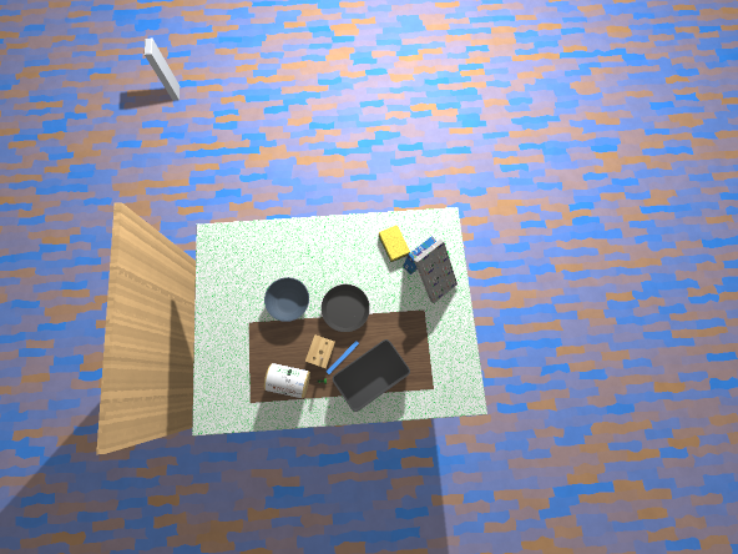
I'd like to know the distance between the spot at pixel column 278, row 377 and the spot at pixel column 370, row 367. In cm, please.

25.9

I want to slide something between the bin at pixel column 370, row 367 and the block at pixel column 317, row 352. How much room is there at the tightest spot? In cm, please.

3.0

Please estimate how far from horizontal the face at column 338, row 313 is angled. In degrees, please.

0

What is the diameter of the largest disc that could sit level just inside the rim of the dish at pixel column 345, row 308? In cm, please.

13.7

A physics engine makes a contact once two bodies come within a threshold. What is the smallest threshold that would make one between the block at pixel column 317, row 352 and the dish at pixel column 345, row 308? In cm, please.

3.1

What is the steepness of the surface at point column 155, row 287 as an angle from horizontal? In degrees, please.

90

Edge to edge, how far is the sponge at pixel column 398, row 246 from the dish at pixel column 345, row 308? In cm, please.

12.9

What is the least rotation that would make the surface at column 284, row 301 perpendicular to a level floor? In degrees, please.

89

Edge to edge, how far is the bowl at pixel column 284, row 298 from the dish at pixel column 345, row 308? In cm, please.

3.6

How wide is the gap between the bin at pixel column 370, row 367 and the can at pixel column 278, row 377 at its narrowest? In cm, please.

6.5

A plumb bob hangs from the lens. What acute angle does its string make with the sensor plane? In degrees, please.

75

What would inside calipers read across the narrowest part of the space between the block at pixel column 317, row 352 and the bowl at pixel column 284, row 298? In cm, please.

6.5

